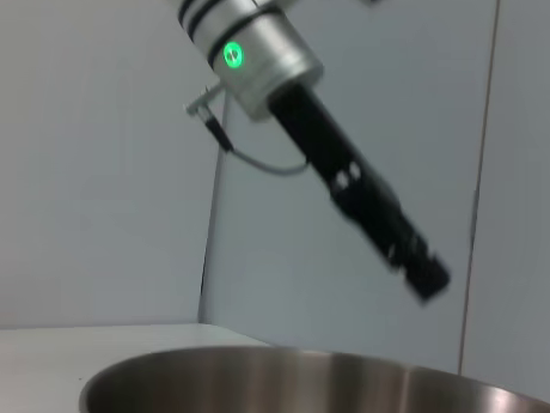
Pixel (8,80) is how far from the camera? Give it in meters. 0.725 meters
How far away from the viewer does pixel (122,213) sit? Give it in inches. 31.9 inches
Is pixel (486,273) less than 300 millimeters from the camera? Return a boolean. false
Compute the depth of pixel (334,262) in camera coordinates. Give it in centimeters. 78.3 centimeters
